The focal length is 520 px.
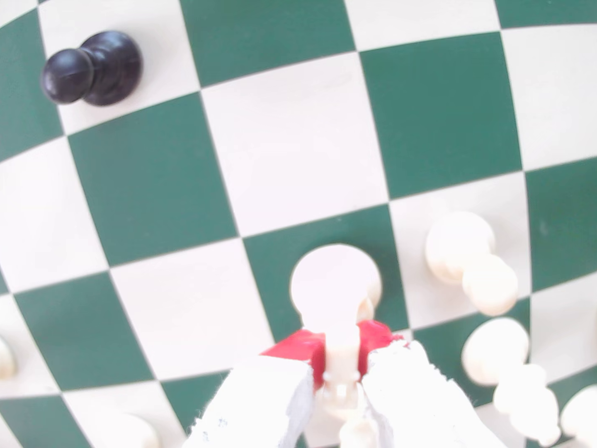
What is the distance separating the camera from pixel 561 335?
14.1cm

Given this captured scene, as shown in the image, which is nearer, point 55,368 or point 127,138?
point 127,138

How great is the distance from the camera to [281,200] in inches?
4.90

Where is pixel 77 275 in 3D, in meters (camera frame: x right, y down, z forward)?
(-0.061, 0.014, 0.130)

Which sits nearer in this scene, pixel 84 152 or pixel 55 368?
pixel 84 152

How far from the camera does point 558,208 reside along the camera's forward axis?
4.99 inches

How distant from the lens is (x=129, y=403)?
144 mm

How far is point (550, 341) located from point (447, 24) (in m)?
0.101

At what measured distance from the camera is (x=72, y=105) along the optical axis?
115 millimetres

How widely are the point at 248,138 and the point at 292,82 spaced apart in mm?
17

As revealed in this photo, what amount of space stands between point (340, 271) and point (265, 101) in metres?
0.045

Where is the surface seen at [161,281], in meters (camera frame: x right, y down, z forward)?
(-0.036, 0.015, 0.131)

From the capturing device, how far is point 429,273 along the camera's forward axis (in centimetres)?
13.2

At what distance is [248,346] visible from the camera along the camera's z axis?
138 millimetres

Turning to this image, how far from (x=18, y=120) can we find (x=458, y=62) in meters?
0.115

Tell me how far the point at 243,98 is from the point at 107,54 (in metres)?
0.035

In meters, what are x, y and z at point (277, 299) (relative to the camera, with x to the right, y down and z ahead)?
(-0.006, 0.020, 0.133)

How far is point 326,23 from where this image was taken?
11.1cm

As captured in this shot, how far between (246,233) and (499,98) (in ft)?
0.239

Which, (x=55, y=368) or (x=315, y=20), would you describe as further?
(x=55, y=368)

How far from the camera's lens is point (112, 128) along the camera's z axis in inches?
4.62
